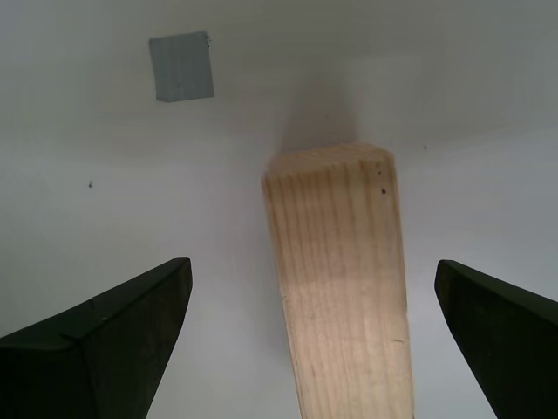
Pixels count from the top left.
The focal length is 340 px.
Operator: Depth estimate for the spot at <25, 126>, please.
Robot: ~14.3 cm
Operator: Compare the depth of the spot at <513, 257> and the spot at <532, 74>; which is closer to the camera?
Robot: the spot at <532, 74>
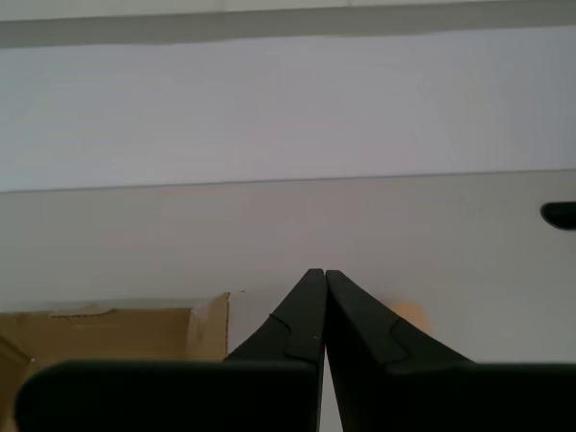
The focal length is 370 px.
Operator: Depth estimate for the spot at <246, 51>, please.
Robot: ~48.1 cm
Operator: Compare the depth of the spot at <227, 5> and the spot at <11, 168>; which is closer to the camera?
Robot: the spot at <227, 5>
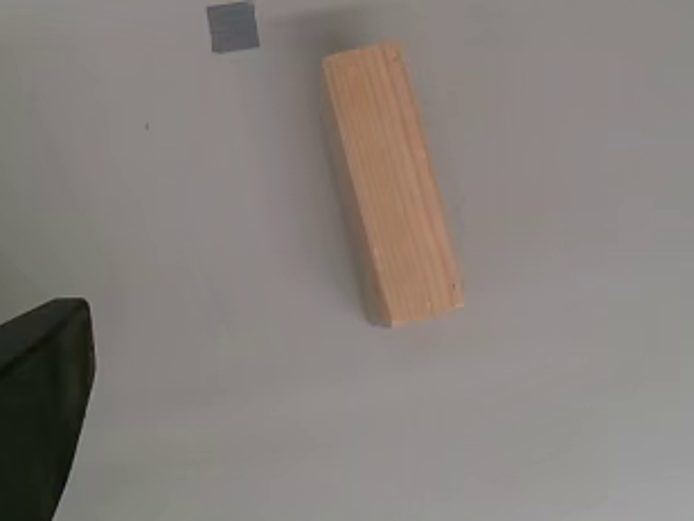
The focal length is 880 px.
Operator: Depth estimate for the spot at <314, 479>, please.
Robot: ~43.6 cm
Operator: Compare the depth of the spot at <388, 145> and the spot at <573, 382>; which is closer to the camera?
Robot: the spot at <388, 145>
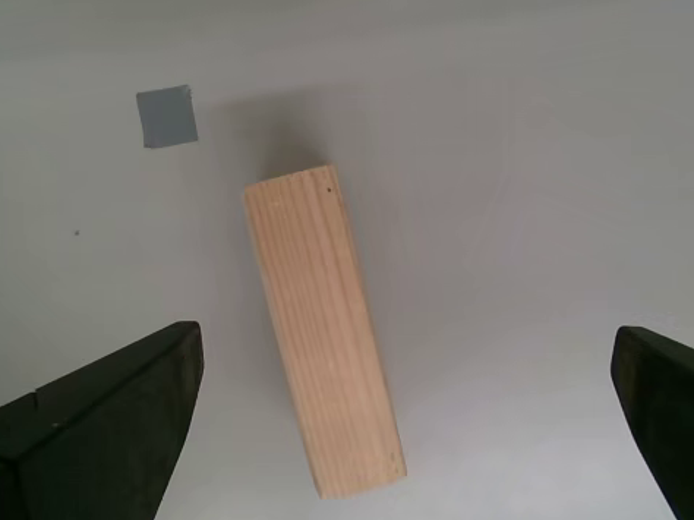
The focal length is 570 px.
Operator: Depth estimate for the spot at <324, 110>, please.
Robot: ~25.9 cm
